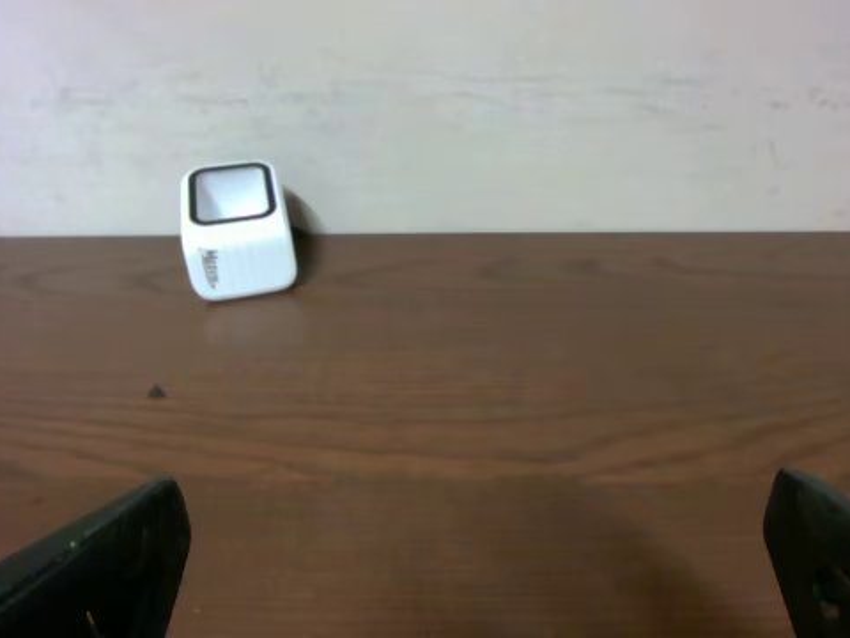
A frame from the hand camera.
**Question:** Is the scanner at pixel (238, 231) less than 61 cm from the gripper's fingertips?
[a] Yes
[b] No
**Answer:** a

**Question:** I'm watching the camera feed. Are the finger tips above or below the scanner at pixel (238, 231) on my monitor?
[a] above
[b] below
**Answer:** b

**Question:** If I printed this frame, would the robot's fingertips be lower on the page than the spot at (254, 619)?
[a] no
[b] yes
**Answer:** a

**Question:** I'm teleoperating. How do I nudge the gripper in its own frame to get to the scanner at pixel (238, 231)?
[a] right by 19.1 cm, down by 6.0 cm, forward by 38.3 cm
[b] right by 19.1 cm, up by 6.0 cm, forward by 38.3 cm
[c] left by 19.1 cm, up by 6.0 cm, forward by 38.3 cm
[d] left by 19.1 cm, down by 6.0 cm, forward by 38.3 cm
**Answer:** d

